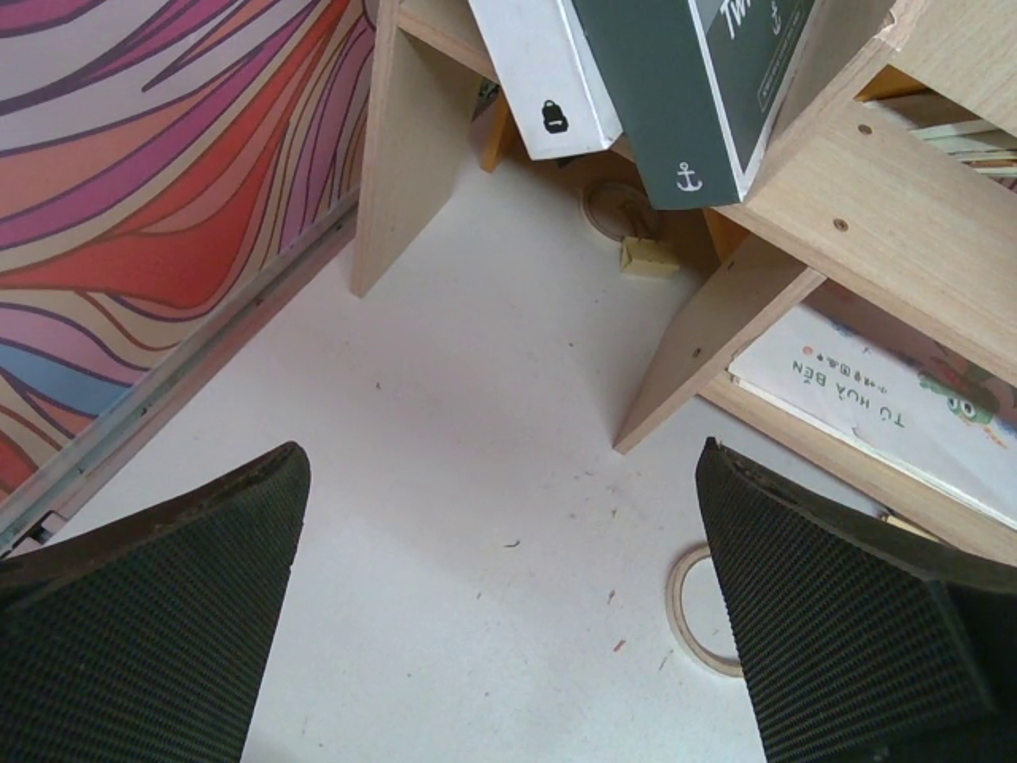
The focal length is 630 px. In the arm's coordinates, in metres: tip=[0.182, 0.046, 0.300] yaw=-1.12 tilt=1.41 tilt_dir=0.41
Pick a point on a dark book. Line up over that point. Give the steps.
Dark book: pixel (693, 70)
Spot straight below the gripper: (378, 636)
Gap right in the image ≈ 0.063 m
Gap up in the image ≈ 0.145 m
Image right, in the arm's axes = (cos(yaw), sin(yaw)) = (cos(-1.12), sin(-1.12)) = (0.436, -0.900)
Image up, in the arm's axes = (-sin(yaw), cos(yaw)) = (0.900, 0.436)
Move = gap right × image right + gap up × image up = 0.063 × (0.436, -0.900) + 0.145 × (0.900, 0.436) = (0.158, 0.007) m
New position = tip + move = (0.182, 0.046) + (0.158, 0.007) = (0.340, 0.053) m
Length of the move = √(0.158² + 0.007²) = 0.158 m
Lined up to begin with (within 0.02 m)? 0.158 ≥ 0.02, so no
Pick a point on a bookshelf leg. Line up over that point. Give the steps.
Bookshelf leg: pixel (760, 282)
Spot straight below the gripper: (378, 636)
Gap right in the image ≈ 0.188 m
Gap up in the image ≈ 0.178 m
Image right, in the arm's axes = (cos(yaw), sin(yaw)) = (cos(-1.12), sin(-1.12)) = (0.436, -0.900)
Image up, in the arm's axes = (-sin(yaw), cos(yaw)) = (0.900, 0.436)
Move = gap right × image right + gap up × image up = 0.188 × (0.436, -0.900) + 0.178 × (0.900, 0.436) = (0.242, -0.092) m
New position = tip + move = (0.182, 0.046) + (0.242, -0.092) = (0.424, -0.046) m
Length of the move = √(0.242² + (-0.092)²) = 0.259 m
Lined up to begin with (within 0.02 m)? 0.259 ≥ 0.02, so no
